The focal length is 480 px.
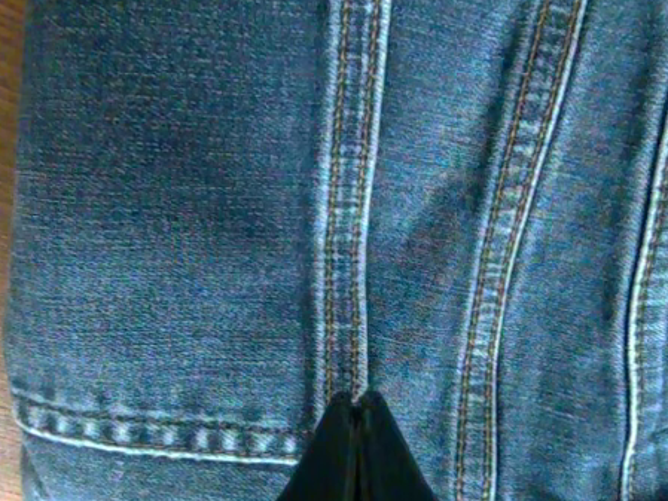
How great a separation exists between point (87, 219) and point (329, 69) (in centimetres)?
6.3

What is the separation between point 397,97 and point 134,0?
0.059 meters

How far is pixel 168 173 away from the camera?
0.357 feet

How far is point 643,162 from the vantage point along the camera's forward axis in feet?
0.377

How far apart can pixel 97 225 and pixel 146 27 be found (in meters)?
0.044

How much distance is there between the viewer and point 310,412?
12.3cm

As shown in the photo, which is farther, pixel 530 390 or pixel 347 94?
pixel 530 390

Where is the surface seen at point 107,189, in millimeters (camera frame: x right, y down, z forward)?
(-50, -13, 109)

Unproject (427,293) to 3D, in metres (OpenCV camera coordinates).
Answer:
(0.024, 0.011, 0.123)

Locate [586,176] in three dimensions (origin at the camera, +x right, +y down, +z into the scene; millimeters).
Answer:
(64, -19, 118)

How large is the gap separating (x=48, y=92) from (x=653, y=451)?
0.590 feet

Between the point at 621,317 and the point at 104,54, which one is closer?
the point at 104,54

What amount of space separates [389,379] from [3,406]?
135mm

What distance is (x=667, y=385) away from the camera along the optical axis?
12.9 cm

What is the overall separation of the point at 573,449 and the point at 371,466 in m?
0.092

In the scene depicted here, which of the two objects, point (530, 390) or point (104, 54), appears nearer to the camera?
point (104, 54)

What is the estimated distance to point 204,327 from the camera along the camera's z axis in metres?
0.117

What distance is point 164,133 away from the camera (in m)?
0.107

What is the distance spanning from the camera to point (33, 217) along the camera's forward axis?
0.111m

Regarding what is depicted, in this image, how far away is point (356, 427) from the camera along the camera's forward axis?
77 mm

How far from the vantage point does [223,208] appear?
4.39 inches
